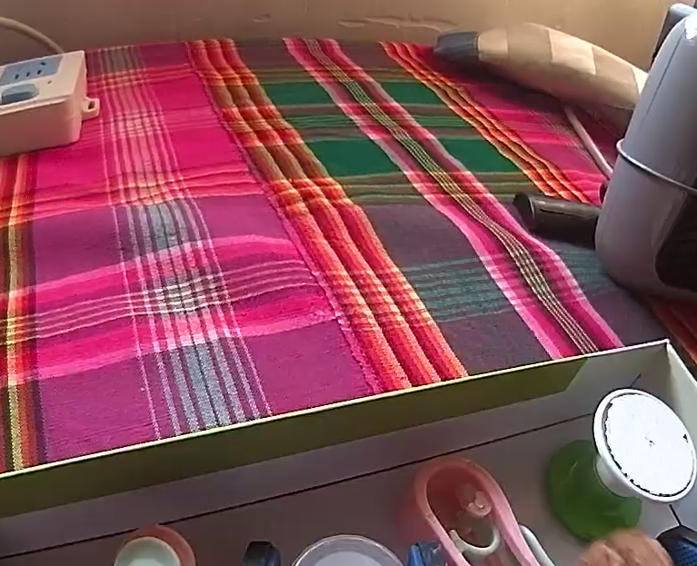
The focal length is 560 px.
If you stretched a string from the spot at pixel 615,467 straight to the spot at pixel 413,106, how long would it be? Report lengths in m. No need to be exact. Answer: 0.26 metres
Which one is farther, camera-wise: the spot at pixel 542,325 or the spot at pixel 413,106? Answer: the spot at pixel 413,106
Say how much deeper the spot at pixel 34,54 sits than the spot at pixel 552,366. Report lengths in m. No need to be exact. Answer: 0.18 metres
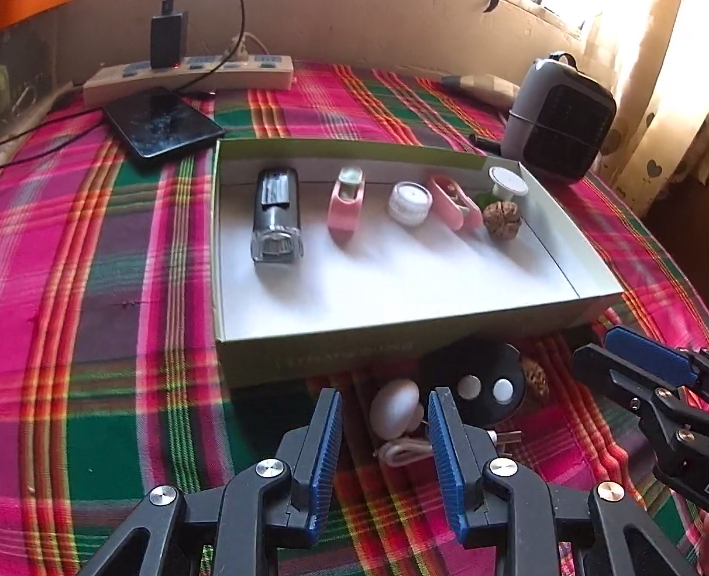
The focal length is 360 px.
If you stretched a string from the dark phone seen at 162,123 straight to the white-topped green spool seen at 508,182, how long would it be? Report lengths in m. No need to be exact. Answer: 0.29 metres
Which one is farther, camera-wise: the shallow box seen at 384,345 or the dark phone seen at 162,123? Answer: the dark phone
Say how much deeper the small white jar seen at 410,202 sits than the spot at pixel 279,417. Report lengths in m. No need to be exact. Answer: 0.08 metres
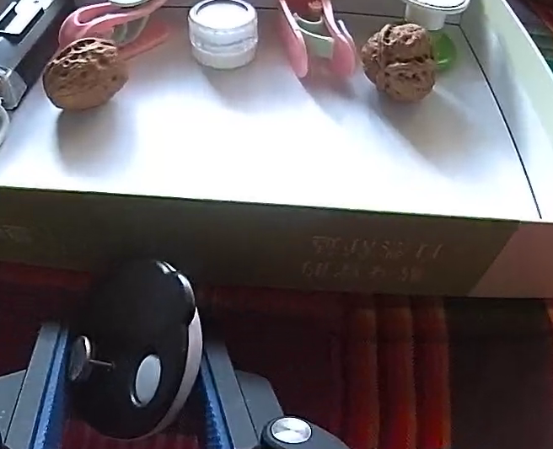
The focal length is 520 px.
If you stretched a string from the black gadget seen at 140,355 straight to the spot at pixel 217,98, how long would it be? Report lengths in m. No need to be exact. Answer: 0.11 metres
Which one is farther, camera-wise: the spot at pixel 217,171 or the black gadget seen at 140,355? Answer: the spot at pixel 217,171
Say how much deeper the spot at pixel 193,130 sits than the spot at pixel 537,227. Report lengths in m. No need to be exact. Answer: 0.06 metres
